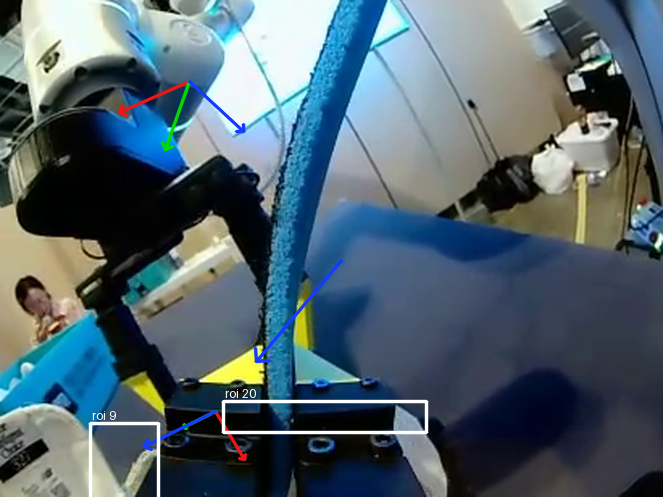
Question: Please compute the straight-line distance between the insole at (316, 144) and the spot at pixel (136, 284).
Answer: 1.9 m

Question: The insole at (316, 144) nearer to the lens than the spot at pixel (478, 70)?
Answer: yep

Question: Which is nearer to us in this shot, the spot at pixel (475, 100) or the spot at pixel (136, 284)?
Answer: the spot at pixel (136, 284)

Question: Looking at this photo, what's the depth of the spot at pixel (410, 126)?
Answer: 2.1 m

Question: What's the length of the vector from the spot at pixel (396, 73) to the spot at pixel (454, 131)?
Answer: 0.6 m

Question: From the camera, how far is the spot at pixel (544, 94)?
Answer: 2.1 m

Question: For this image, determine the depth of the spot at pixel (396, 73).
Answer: 2.0 m

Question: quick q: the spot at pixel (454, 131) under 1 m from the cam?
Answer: nope

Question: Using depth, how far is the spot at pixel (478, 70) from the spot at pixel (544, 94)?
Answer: 0.7 m

